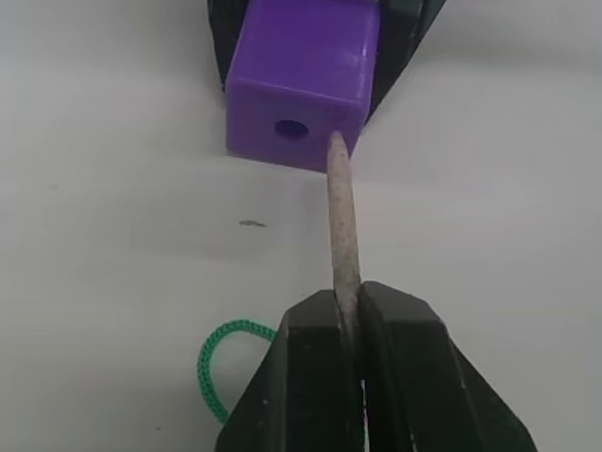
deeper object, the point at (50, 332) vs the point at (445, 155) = point at (445, 155)
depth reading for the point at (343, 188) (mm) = 120
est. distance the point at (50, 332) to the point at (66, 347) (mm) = 5
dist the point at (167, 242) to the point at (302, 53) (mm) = 50
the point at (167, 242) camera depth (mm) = 132
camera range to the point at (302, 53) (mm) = 123
